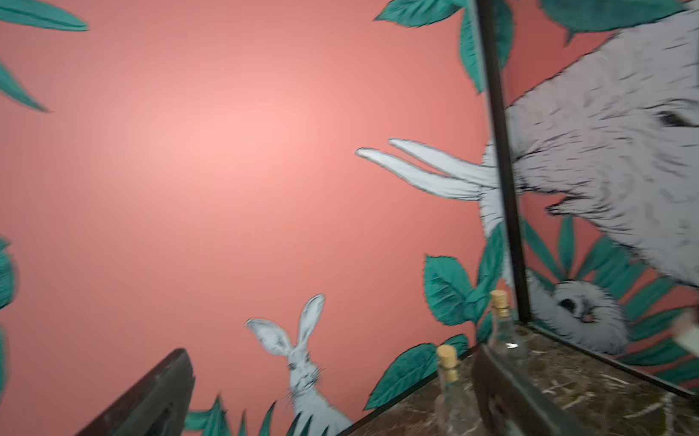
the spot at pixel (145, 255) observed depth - 47.6 cm
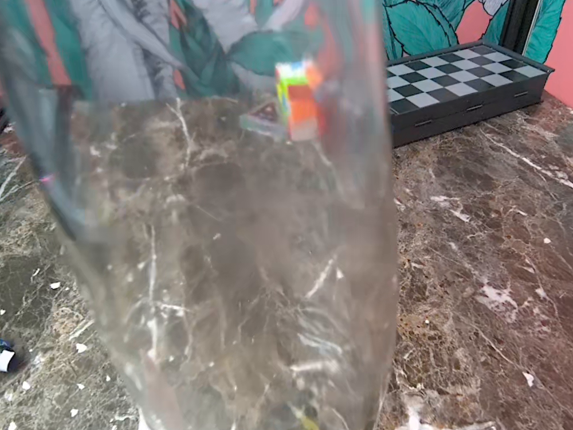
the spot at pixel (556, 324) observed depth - 24.4 cm
